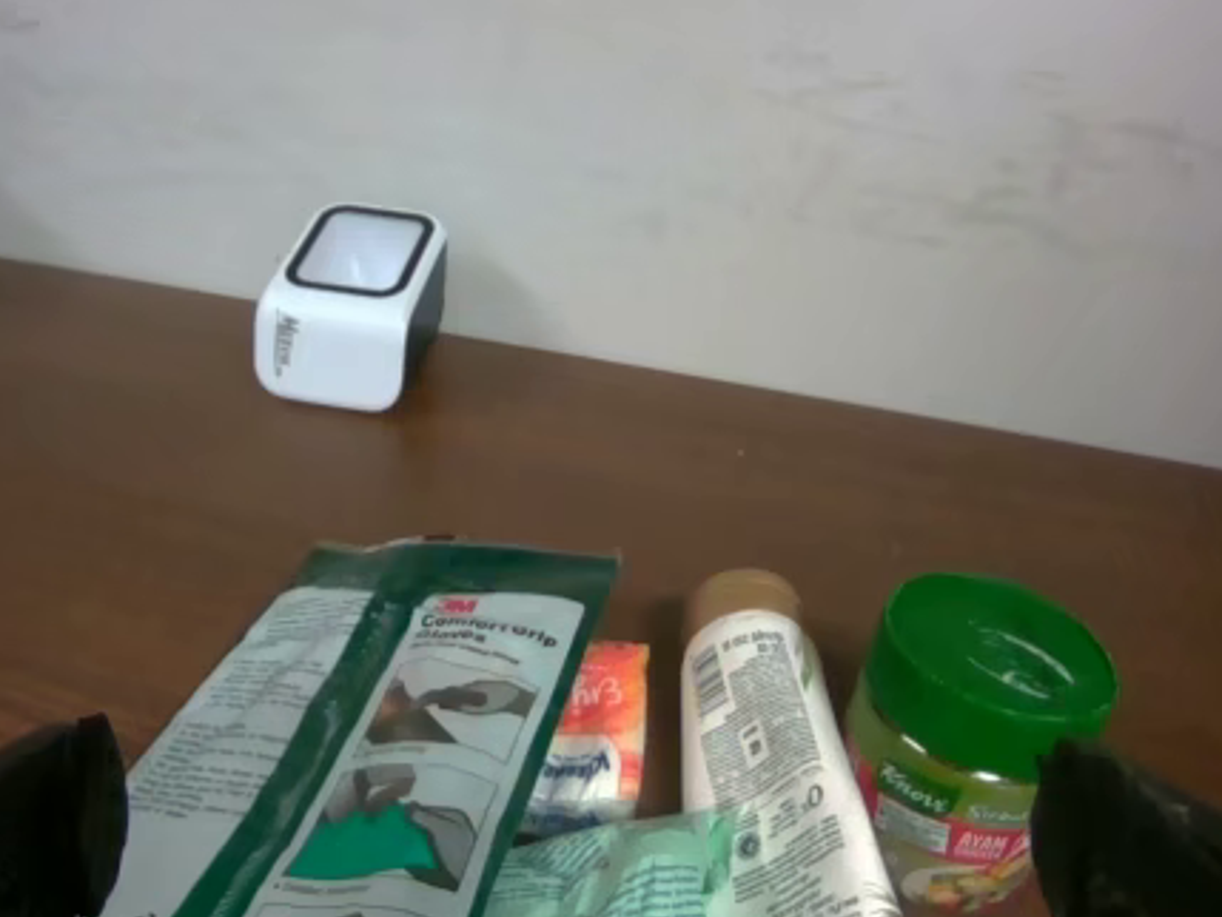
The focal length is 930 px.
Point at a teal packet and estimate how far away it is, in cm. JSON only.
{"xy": [605, 892], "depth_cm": 23.4}
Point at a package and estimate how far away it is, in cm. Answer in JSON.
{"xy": [585, 793], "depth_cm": 28.2}
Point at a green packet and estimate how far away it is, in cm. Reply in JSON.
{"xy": [331, 776], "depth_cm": 27.7}
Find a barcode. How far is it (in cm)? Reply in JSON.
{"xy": [707, 670], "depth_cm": 31.6}
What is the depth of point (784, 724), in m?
0.280
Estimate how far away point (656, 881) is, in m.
0.231
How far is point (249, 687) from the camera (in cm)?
32.3
